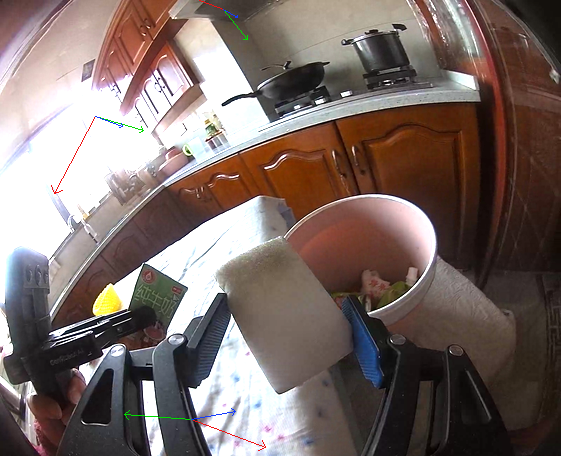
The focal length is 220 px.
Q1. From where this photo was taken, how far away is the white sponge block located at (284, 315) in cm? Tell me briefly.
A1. Roughly 10.0 cm.

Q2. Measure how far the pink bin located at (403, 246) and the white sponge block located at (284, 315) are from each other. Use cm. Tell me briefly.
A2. roughly 26.3 cm

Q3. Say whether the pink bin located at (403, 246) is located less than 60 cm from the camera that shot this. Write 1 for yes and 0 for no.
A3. 1

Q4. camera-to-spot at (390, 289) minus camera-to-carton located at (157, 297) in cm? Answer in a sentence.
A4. It's 15.6 cm farther away.

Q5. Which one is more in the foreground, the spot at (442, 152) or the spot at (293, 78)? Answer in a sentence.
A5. The spot at (442, 152) sits closer.

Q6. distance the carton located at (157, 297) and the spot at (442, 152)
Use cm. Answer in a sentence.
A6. My estimate is 72.6 cm.

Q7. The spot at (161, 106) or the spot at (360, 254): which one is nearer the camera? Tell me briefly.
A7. The spot at (360, 254), it seems.

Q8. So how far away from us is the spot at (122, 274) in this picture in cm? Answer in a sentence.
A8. Its depth is about 119.3 cm.

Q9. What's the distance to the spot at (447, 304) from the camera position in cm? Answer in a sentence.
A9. The depth is 32.0 cm.

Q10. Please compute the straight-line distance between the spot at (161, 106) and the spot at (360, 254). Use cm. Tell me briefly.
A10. Best guess: 169.1 cm.

